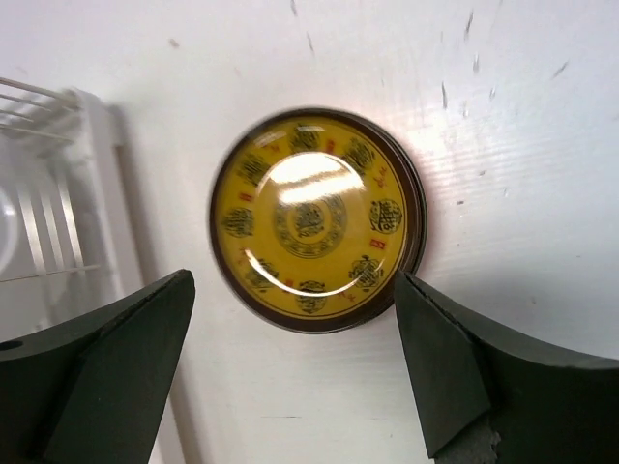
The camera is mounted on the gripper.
How far is the spot at pixel (52,59) from me, looking through this camera?
About 0.381 m

If I'm looking through this camera, how far away is the spot at pixel (95,435)?
About 0.082 m

Let me know the depth of the spot at pixel (243,257).
About 0.283 m

Checking: how far is the spot at pixel (364,175) from my camera right now?
About 0.250 m

